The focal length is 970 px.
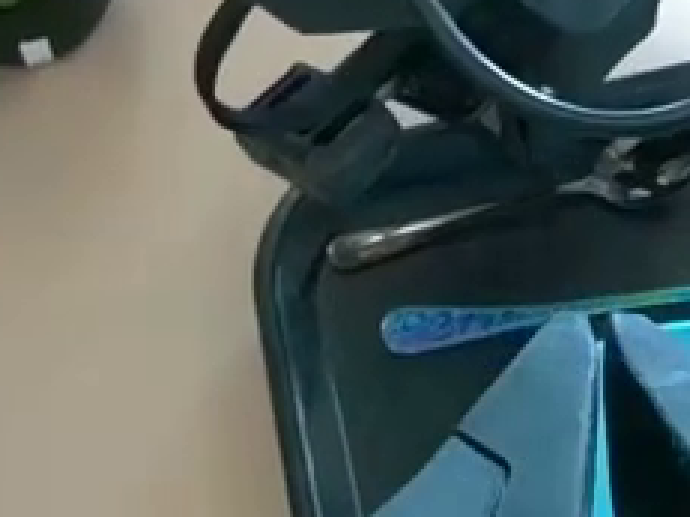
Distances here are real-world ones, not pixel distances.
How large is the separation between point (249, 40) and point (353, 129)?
0.198 meters

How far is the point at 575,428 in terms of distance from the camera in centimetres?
7.4

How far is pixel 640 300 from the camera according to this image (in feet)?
1.293

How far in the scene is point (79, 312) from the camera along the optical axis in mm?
430

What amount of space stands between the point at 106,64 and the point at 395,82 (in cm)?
23.0

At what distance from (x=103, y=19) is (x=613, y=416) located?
474 mm

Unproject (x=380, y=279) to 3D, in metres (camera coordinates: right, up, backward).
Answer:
(0.017, -0.009, -0.421)

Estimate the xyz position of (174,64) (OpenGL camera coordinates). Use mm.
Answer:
(-82, 97, -494)

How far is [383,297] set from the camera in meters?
0.417

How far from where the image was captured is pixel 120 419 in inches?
15.85

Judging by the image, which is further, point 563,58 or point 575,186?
point 575,186

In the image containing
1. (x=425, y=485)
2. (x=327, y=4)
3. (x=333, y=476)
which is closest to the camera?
(x=425, y=485)

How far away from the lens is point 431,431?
1.262 ft

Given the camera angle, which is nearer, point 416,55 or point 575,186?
point 416,55

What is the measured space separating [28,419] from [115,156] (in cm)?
12.7

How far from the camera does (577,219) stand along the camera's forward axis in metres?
0.421

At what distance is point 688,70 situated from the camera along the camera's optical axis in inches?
17.53

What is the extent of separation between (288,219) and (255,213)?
2.4 centimetres

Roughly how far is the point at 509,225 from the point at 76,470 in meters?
0.200

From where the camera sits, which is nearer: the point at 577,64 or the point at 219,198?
the point at 577,64

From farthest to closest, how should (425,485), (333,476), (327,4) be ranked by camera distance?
(333,476) → (327,4) → (425,485)

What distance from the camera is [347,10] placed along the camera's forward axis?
23.2 cm

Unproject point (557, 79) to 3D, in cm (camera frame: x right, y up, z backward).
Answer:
(6.7, 5.6, -29.4)
